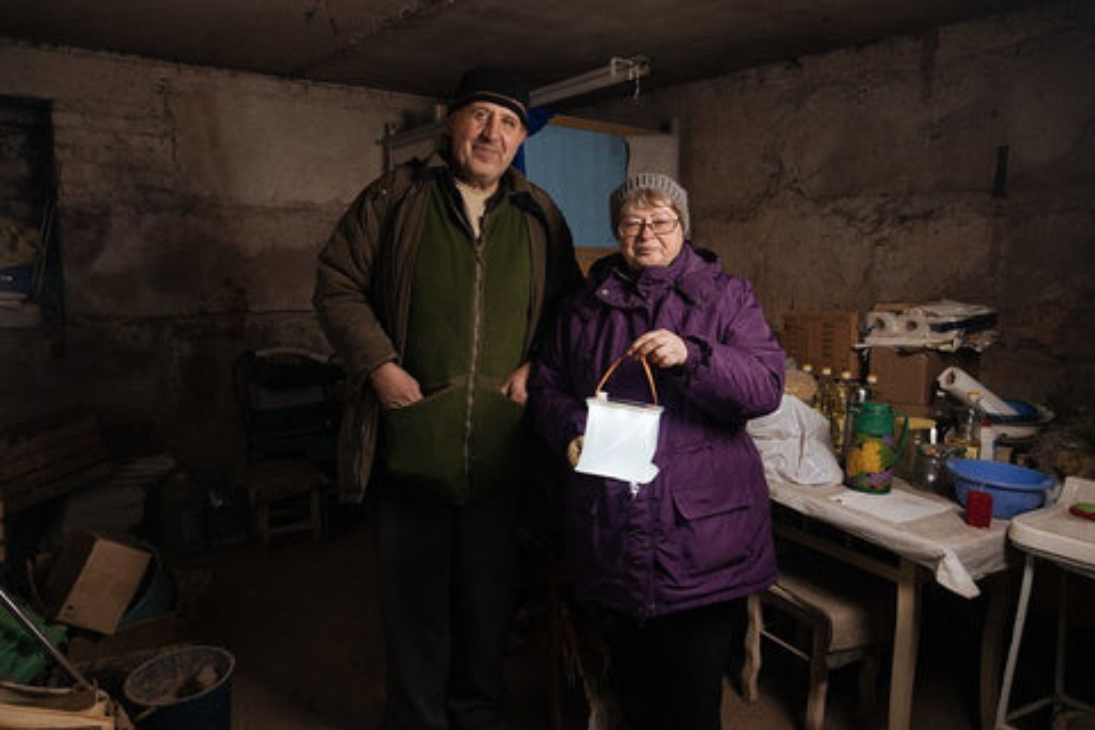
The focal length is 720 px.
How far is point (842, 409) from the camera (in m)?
2.553
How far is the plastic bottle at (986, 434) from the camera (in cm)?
230.1
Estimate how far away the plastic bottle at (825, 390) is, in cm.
262.3
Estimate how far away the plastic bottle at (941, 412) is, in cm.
257.3
